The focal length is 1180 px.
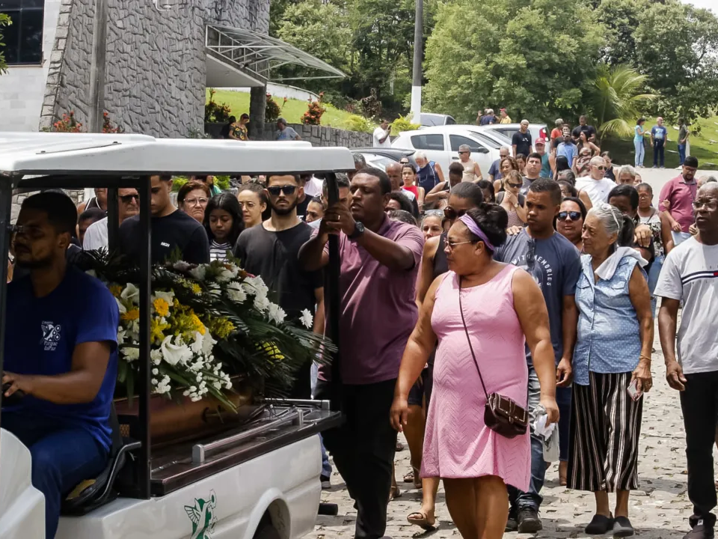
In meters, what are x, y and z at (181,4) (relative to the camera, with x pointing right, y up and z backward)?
(-4.52, 6.74, -29.95)

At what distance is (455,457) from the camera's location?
608 cm

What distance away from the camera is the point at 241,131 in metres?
25.1

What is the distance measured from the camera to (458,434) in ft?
19.9

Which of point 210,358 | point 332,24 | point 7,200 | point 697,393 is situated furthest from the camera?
point 332,24

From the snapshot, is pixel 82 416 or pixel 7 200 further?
pixel 82 416

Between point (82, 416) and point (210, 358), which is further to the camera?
point (210, 358)

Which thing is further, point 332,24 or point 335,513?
point 332,24

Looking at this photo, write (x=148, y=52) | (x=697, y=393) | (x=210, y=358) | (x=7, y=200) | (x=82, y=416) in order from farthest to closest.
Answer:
(x=148, y=52) > (x=697, y=393) > (x=210, y=358) > (x=82, y=416) > (x=7, y=200)

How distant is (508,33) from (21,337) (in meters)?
47.0

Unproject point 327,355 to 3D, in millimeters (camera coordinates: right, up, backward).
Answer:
(-173, -470, -6400)

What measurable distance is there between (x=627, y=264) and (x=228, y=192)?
3193 millimetres

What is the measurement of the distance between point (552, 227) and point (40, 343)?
169 inches

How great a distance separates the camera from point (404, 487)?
343 inches

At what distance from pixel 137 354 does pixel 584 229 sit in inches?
146

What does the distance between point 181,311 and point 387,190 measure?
6.80 ft

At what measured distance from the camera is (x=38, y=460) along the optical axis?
164 inches

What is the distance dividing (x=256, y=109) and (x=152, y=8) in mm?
7879

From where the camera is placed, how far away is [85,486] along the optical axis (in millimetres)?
4322

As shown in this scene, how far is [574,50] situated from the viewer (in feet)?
162

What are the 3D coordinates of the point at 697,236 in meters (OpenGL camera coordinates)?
(2.14, 0.21, -7.41)

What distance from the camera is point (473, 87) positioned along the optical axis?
5046 centimetres

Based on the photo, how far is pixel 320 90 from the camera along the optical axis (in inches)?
2388
